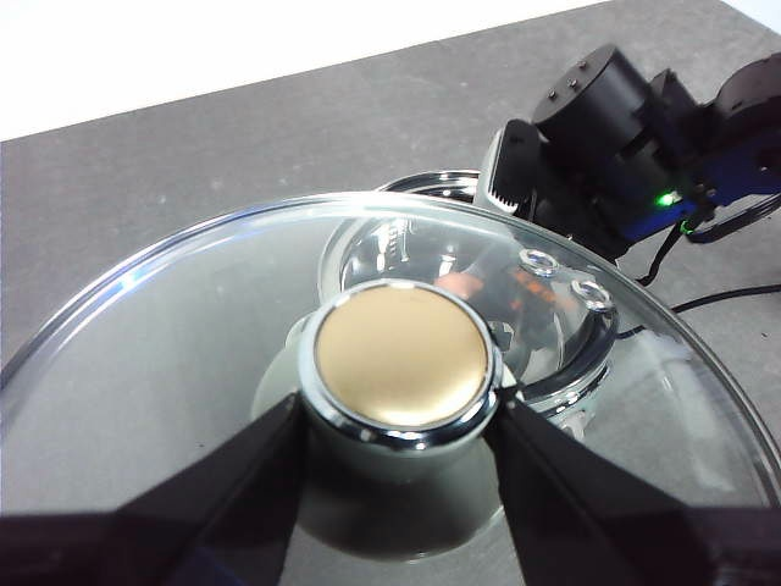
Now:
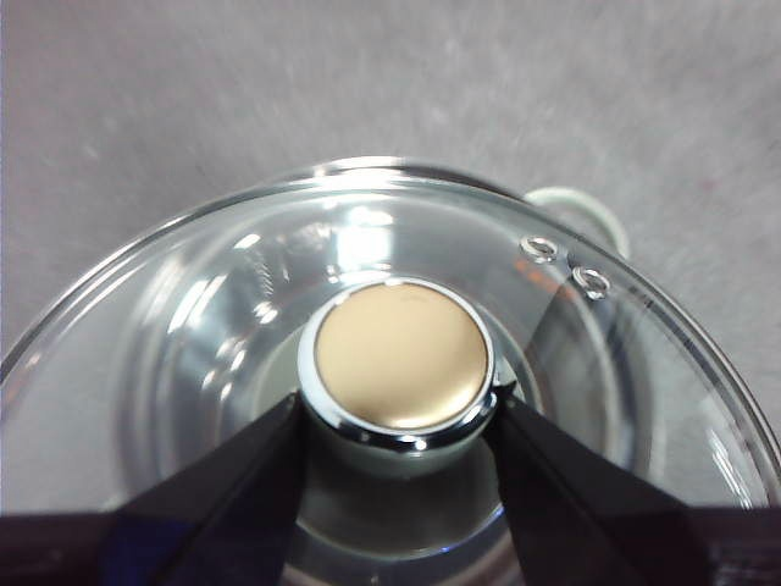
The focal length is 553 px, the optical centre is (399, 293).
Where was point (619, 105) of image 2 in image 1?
hidden
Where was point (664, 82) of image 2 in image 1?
hidden
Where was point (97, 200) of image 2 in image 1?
hidden
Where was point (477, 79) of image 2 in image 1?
hidden
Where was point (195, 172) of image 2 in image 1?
hidden
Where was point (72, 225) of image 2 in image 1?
hidden
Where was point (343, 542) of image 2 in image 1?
moved
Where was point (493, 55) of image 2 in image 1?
hidden
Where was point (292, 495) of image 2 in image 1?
on the gripper
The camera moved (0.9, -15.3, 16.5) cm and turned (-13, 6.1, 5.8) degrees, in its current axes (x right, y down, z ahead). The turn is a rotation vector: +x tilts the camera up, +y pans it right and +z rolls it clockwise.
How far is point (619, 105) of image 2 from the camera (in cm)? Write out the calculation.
Same point in image 1: hidden, so can't triangulate
Depth by eye ≈ 53.0 cm
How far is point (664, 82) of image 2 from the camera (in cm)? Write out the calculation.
Same point in image 1: hidden, so can't triangulate
Depth by eye ≈ 55.1 cm
